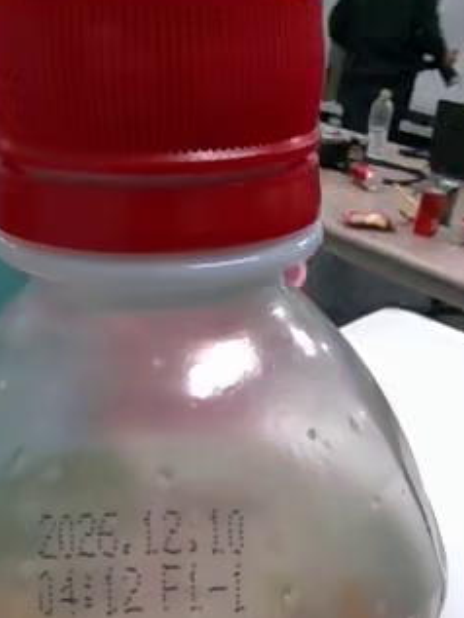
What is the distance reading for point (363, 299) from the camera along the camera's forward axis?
340.0 cm

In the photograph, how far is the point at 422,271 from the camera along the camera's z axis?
62.63 inches

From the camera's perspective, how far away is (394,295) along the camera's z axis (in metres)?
3.488

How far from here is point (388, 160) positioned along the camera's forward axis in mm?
2495

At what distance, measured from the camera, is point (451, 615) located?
52.6 centimetres

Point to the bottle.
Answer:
(172,535)

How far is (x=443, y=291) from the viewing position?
1.568 metres
